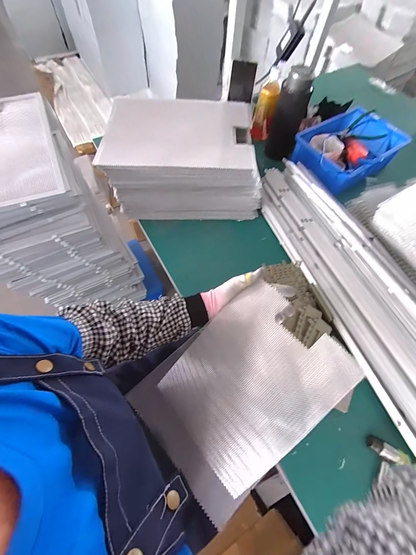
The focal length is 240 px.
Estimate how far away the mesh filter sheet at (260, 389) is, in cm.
45.5
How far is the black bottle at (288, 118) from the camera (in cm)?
72.0
